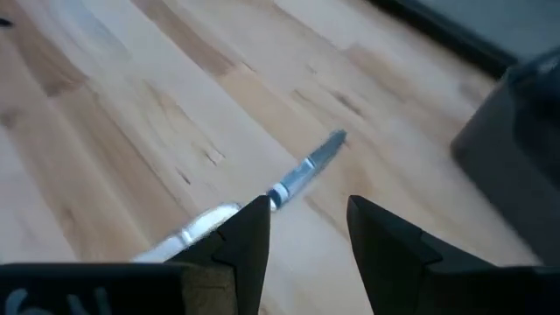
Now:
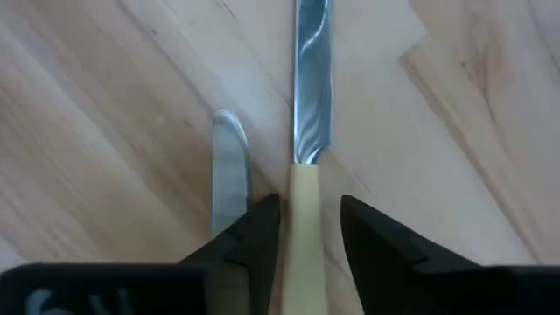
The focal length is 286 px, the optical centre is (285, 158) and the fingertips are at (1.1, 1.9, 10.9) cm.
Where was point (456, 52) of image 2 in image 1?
[338, 189]
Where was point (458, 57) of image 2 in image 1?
[339, 190]
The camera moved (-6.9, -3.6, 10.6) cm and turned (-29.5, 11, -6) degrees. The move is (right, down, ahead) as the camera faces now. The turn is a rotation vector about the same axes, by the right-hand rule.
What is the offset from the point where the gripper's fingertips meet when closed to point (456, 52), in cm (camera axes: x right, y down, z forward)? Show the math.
Same point in image 1: (338, 189)
Lens distortion: small
Corrected for the turn = (338, 189) rotated by (29.5, -11, 6) degrees = (288, 38)
Shift in x = 288 − 456 = -168 px
Pixels from centre = 288 − 285 = 3 px
Depth = (focal length × move right − pixels from centre × move ahead) ÷ shift = (286 × (-6.9) − 3 × 10.6) ÷ (-168) = (-1973.4 − 31.8) ÷ (-168) = -2005.2 ÷ (-168) = 11.9 cm
Right of the camera = (x − centre x) × depth ÷ focal length = (456 − 285) × 11.9 ÷ 286 = 7.1 cm
Down from the camera = (y − centre y) × depth ÷ focal length = (52 − 158) × 11.9 ÷ 286 = -4.4 cm
Offset = (right, down, depth) − fingertips = (7.1, -4.4, 11.9) − (1.1, 1.9, 10.9) = (6.0, -6.3, 1.0) cm
Would closing now pinch that exact spot? no
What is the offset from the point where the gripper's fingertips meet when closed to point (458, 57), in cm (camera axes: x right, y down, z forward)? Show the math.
Same point in image 1: (339, 190)
Lens distortion: small
Corrected for the turn = (339, 190) rotated by (29.5, -11, 6) degrees = (289, 40)
Shift in x = 289 − 458 = -169 px
Pixels from centre = 289 − 285 = 4 px
Depth = (focal length × move right − pixels from centre × move ahead) ÷ shift = (286 × (-6.9) − 4 × 10.6) ÷ (-169) = (-1973.4 − 42.4) ÷ (-169) = -2015.8 ÷ (-169) = 11.9 cm
Right of the camera = (x − centre x) × depth ÷ focal length = (458 − 285) × 11.9 ÷ 286 = 7.2 cm
Down from the camera = (y − centre y) × depth ÷ focal length = (57 − 158) × 11.9 ÷ 286 = -4.2 cm
Offset = (right, down, depth) − fingertips = (7.2, -4.2, 11.9) − (1.1, 1.9, 10.9) = (6.1, -6.1, 1.0) cm
Would closing now pinch that exact spot? no
